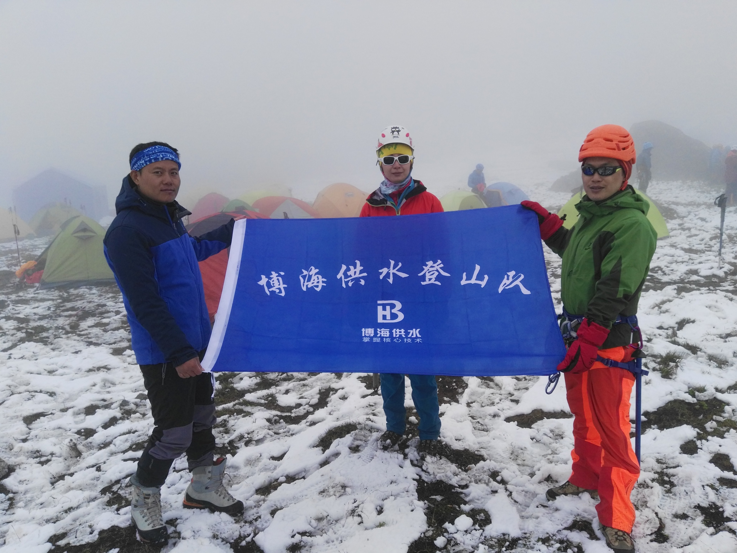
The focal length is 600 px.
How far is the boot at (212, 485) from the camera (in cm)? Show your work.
Edge pixels: (183, 503), (243, 503)
True size ≈ 28.4 cm
Size in the image = 243 − 183 = 60 px
Distance from the camera = focal length × true size / size in the image = 600 × 28.4 / 60 = 284.0 cm
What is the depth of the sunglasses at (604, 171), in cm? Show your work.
Edge pixels: (581, 167), (622, 167)
True size ≈ 16.9 cm
Size in the image = 622 − 581 = 41 px
Distance from the camera = focal length × true size / size in the image = 600 × 16.9 / 41 = 247.3 cm
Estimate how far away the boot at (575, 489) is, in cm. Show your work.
Edge pixels: (546, 492), (597, 490)
True size ≈ 24.2 cm
Size in the image = √((597 − 546)² + (492 − 490)²) = 51 px
Distance from the camera = focal length × true size / size in the image = 600 × 24.2 / 51 = 284.7 cm
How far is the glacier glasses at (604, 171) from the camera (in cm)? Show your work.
Edge pixels: (581, 167), (622, 168)
True size ≈ 16.9 cm
Size in the image = √((622 − 581)² + (168 − 167)²) = 41 px
Distance from the camera = focal length × true size / size in the image = 600 × 16.9 / 41 = 247.3 cm
